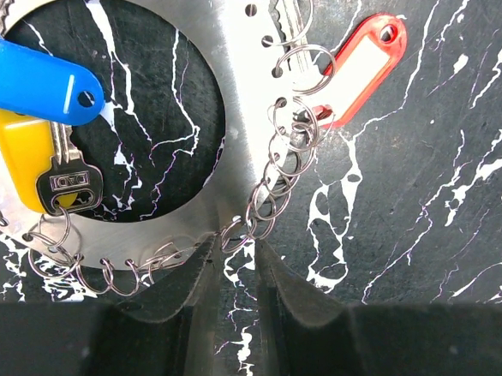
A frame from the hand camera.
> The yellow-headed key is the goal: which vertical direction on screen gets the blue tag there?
Down
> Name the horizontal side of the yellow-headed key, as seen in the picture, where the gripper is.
Right
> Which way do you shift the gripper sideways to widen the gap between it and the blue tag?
Right
